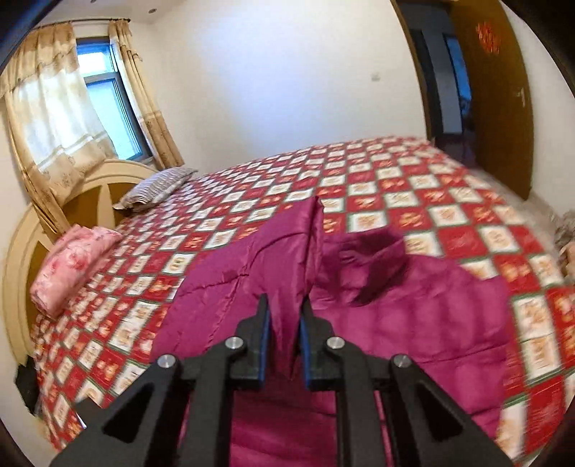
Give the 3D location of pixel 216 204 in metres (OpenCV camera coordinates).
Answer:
(-0.253, -0.164, 0.817)

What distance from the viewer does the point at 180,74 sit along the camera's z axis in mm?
1525

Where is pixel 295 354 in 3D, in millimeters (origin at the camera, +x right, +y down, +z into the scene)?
(6, 50, 96)

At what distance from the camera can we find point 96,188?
3.515 feet

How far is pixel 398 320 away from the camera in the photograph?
0.227 meters

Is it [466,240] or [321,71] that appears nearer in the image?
[466,240]

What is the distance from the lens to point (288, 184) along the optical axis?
76.7 centimetres

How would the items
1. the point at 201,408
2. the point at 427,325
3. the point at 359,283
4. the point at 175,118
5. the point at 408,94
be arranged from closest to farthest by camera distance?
1. the point at 201,408
2. the point at 427,325
3. the point at 359,283
4. the point at 408,94
5. the point at 175,118

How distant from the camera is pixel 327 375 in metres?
0.064

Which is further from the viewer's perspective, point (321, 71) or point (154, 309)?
point (321, 71)

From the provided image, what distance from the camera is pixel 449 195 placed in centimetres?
43.5

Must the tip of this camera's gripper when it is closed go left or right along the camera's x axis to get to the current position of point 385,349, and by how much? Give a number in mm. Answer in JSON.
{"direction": "right", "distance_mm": 111}

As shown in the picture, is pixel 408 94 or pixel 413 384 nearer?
pixel 413 384

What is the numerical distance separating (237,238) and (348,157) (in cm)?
63.0

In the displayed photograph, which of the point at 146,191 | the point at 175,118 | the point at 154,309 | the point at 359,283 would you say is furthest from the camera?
the point at 175,118

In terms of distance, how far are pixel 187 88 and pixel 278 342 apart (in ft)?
7.885

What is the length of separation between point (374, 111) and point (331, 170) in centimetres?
140.9

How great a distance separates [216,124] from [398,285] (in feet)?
7.120

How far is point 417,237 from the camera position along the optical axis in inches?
14.33

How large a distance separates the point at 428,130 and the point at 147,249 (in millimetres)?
2386

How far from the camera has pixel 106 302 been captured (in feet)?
1.635

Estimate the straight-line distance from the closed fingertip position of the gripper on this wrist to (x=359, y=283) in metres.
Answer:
0.186

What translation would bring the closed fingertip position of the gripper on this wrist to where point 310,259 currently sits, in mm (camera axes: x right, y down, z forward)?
(16, -29, 0)

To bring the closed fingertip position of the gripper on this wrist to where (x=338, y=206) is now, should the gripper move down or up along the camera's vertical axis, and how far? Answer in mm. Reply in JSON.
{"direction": "up", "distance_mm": 140}

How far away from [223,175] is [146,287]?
35.61 inches

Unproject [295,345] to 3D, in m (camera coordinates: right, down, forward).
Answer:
(0.006, 0.046, 0.097)

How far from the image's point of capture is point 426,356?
0.568ft
